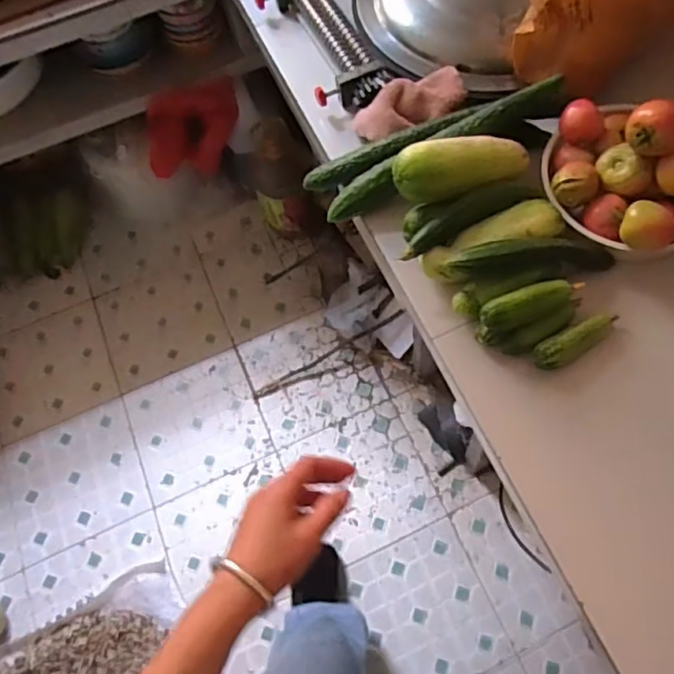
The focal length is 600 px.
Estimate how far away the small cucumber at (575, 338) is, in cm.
66.7
